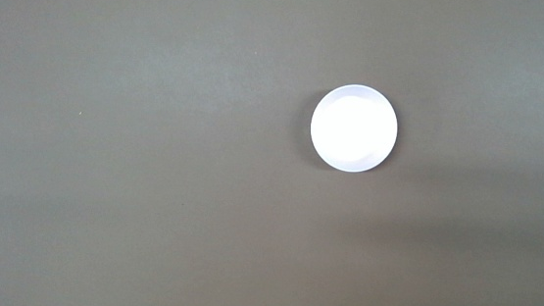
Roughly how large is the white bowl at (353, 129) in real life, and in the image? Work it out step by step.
Actual size ~ 12.4 cm
Edges: (354, 84), (354, 172)
Apparent size = 172 - 84 = 88 px
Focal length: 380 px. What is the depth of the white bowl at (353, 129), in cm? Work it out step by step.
Distance = focal length * actual size / apparent size = 380 * 12.4 / 88 = 53.5 cm
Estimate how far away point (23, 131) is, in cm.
58.5
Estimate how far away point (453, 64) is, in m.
0.55
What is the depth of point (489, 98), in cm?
55.4
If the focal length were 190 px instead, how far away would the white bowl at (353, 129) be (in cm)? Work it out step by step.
Distance = focal length * actual size / apparent size = 190 * 12.4 / 88 = 26.8 cm
